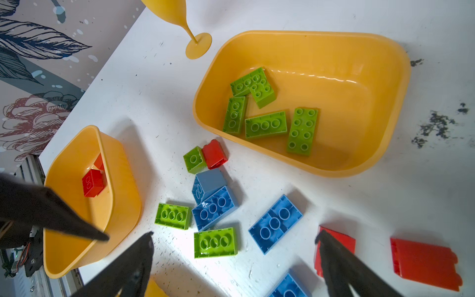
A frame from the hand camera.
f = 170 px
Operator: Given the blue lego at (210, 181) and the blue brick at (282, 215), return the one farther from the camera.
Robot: The blue lego
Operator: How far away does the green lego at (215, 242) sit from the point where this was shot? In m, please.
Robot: 0.239m
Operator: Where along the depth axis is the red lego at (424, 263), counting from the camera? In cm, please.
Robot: 15.3cm
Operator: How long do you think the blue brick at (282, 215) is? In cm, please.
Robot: 6.3cm
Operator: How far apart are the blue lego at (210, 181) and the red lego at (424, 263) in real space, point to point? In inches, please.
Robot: 9.4in
